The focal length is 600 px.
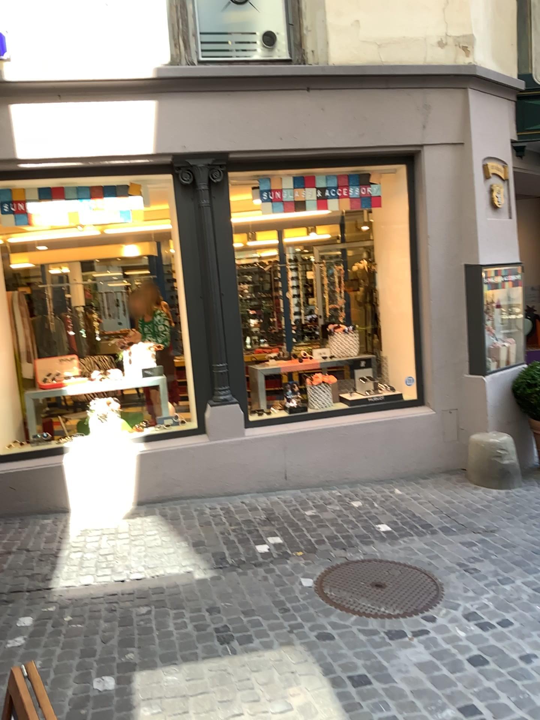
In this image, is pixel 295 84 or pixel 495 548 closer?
pixel 495 548

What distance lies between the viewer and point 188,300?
4.94 meters

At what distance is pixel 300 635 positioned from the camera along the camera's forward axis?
2932mm

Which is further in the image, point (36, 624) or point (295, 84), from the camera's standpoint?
point (295, 84)

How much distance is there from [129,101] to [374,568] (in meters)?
3.72

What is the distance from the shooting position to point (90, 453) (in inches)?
189

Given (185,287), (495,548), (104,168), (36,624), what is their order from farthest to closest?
(185,287) → (104,168) → (495,548) → (36,624)

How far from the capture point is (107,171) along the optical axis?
4652mm

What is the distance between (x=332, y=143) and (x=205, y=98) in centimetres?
108

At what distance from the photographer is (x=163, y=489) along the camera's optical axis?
16.3ft

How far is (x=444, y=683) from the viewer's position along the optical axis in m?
2.52

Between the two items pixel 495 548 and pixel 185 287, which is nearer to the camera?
pixel 495 548

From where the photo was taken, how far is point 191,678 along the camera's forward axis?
2.61 meters

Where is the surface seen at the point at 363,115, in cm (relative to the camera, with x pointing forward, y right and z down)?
(498, 76, -201)

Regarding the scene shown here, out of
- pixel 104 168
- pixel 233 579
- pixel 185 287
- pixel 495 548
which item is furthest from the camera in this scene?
pixel 185 287

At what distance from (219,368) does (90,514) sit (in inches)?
60.4

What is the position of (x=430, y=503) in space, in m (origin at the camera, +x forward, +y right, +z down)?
(4.73, 1.25, 1.15)

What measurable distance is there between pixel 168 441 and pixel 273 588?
181 cm

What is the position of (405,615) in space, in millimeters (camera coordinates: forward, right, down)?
(3088, 689, 1327)

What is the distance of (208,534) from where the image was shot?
427 cm

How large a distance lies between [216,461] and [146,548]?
1.08m

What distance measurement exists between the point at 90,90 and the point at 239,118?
1.13 meters

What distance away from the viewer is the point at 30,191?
4574 mm
